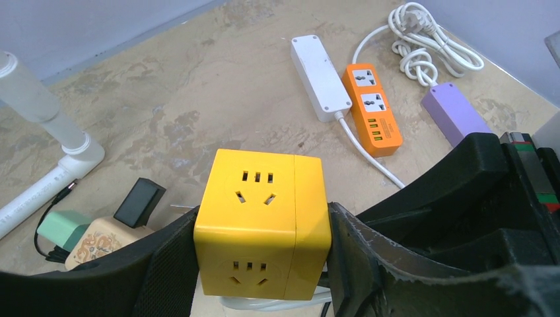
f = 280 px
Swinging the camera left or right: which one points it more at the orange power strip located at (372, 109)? right
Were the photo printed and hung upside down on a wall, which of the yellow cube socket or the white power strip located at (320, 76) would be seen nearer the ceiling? the yellow cube socket
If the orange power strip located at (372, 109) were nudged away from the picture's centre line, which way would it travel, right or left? right
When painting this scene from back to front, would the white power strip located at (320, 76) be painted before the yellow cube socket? yes
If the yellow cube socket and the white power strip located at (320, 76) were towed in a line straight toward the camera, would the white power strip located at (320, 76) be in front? no
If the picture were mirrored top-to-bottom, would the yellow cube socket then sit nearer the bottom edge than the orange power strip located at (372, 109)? no
